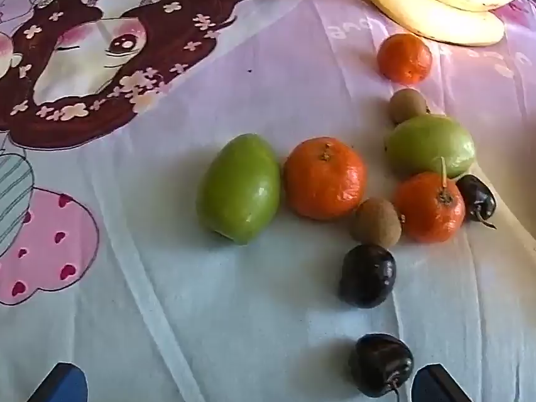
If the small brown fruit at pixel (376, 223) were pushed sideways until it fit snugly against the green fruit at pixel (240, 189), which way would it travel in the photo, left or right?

Left.

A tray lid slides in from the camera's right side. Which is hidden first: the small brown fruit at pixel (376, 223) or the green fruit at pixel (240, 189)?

The small brown fruit.

